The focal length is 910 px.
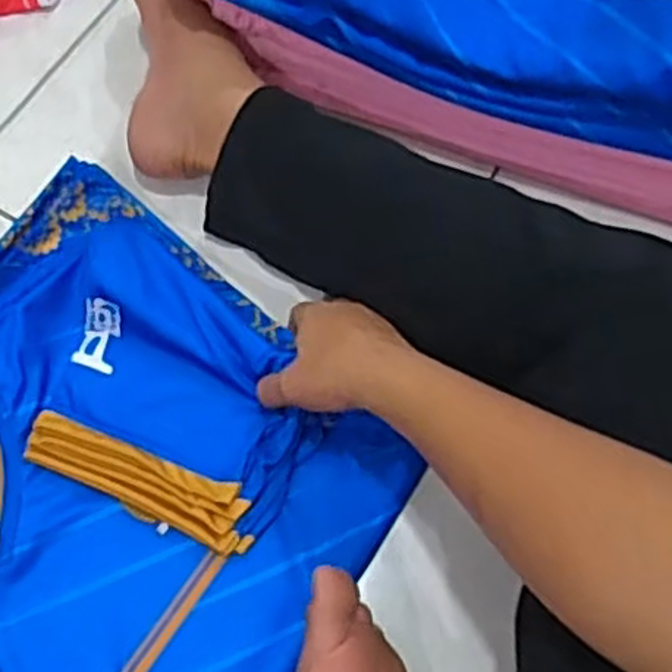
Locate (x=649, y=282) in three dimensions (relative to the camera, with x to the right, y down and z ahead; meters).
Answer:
(0.191, -0.034, 0.566)

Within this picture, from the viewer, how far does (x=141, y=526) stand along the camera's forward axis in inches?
26.20

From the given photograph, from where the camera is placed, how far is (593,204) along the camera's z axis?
78.2cm

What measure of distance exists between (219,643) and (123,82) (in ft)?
1.612

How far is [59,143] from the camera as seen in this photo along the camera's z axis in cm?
79.3

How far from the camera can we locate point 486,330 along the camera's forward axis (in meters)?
0.589

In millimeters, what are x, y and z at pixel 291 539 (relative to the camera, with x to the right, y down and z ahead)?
(-32, 142, 654)

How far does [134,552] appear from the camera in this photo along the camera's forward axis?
66.3 cm

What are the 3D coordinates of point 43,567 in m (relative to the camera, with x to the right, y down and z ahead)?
(-0.210, 0.164, 0.656)

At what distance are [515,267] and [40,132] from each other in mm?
457

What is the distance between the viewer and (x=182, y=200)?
0.770 m

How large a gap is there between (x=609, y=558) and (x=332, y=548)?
0.256 meters

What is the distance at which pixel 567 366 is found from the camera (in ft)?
1.847

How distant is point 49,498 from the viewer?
66.8 cm

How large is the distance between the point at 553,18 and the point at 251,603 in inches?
18.65

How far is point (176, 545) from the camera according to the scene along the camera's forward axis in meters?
0.663

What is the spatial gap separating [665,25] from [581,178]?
16.4 cm

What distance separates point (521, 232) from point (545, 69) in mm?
158
